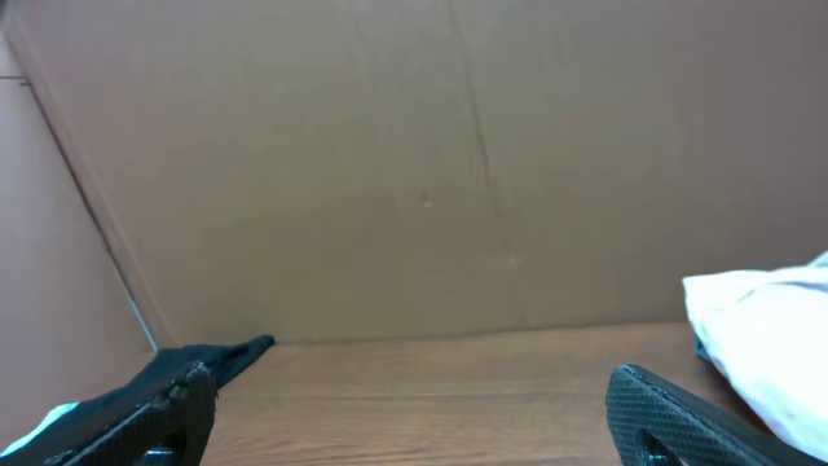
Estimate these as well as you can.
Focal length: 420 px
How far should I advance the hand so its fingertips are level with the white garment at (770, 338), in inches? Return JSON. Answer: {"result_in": 8.6}
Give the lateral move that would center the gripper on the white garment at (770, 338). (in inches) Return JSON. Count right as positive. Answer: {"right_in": 12.2}
